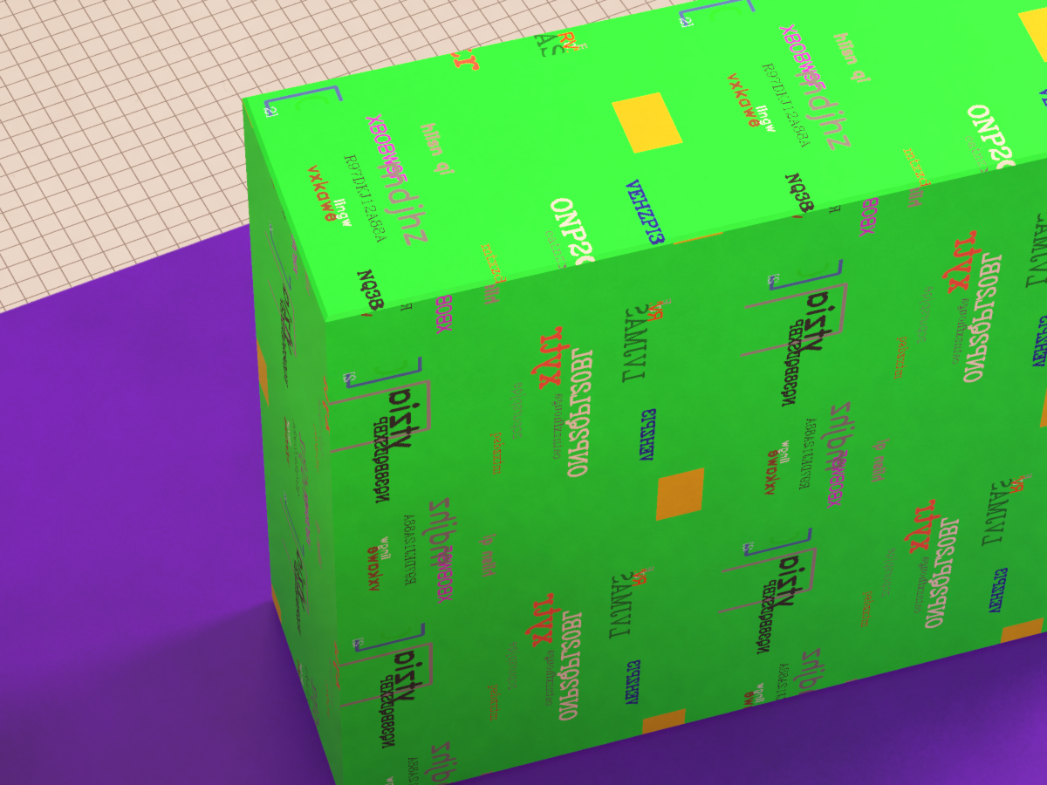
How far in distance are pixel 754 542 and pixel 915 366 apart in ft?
0.187

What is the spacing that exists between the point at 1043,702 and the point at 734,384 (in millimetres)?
141

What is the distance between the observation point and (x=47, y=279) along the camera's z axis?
71.01 inches

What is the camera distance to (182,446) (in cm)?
92.4

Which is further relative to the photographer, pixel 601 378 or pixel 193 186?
pixel 193 186

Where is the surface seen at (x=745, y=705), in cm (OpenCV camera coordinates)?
(5.0, 7.0, 87.6)

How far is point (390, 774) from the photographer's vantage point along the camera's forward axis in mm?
853

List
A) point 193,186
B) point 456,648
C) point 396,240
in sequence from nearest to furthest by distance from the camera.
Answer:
1. point 396,240
2. point 456,648
3. point 193,186

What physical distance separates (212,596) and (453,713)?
0.265 feet

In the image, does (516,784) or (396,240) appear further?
(516,784)

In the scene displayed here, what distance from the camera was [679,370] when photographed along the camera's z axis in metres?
0.776

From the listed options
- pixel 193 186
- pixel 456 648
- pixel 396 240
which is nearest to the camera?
pixel 396 240

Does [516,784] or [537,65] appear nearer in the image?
[537,65]

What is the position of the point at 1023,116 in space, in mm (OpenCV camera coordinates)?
(98, -54, 767)

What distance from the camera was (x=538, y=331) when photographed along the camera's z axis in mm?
753

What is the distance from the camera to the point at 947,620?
87.6 centimetres

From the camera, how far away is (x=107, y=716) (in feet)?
2.869

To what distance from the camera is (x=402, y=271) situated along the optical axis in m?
0.739

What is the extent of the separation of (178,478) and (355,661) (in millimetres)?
117

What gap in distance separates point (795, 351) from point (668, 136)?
0.053 meters

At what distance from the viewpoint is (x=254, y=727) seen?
87.3 cm

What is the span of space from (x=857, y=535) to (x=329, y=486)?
12.9cm

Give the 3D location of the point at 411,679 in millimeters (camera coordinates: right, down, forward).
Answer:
(-24, 61, 828)
